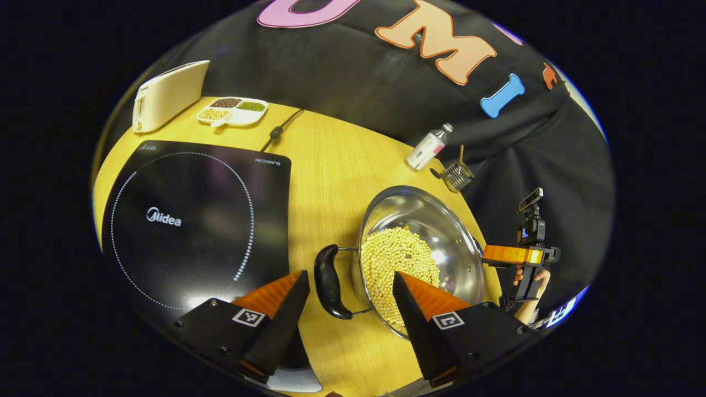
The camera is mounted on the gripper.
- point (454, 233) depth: 28 centimeters
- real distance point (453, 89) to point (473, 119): 19 centimeters
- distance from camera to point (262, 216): 16 centimeters
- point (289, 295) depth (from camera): 10 centimeters
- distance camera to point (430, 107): 46 centimeters
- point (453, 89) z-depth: 38 centimeters
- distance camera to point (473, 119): 49 centimeters
